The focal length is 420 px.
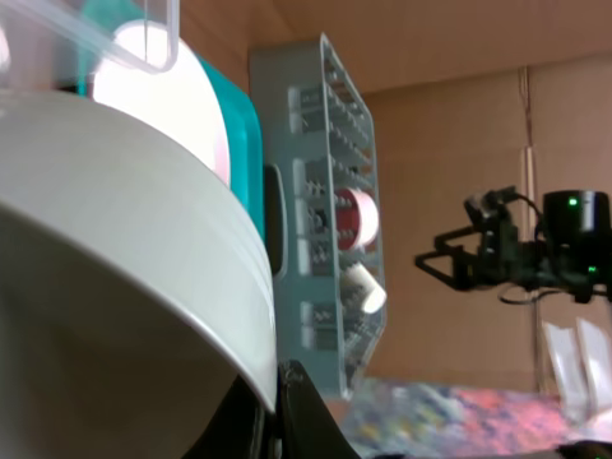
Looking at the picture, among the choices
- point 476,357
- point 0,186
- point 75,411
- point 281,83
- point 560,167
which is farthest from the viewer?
point 476,357

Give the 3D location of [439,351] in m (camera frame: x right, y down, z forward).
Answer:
(0.352, 0.324, 1.129)

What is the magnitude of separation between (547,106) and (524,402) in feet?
2.396

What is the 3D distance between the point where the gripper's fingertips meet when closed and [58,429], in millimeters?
92

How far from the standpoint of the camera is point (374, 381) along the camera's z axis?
118.5cm

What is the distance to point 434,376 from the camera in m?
1.138

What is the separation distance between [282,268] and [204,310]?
1.611 ft

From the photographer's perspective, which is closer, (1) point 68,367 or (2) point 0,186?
(2) point 0,186

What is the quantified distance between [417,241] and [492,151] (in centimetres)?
28.6

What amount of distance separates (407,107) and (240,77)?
70.2 centimetres

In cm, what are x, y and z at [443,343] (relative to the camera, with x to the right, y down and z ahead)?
(36.0, 30.2, 112.4)

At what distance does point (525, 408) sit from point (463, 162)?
25.31 inches

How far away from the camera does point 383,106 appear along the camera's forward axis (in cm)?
113.4

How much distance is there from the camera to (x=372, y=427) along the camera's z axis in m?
1.190

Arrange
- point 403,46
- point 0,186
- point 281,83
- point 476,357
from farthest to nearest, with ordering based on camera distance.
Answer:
point 476,357 → point 403,46 → point 281,83 → point 0,186

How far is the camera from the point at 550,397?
3.507 ft

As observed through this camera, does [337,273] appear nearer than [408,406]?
Yes

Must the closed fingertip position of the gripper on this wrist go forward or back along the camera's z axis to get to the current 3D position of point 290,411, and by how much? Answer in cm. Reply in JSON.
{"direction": "back", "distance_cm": 2.7}

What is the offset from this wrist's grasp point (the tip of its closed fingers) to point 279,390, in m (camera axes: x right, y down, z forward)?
(0.003, -0.003, -0.015)

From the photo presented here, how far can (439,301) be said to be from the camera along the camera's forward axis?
111.5 centimetres

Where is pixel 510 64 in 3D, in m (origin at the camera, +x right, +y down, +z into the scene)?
(0.443, -0.359, 0.931)

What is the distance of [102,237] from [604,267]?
0.605 metres

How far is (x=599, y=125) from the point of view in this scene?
0.981m

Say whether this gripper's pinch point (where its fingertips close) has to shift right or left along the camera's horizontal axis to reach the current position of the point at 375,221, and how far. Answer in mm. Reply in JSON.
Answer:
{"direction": "right", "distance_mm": 135}

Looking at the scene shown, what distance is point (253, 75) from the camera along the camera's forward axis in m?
0.548

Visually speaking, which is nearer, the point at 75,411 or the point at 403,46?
the point at 75,411

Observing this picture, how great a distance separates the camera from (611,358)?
3.361 ft
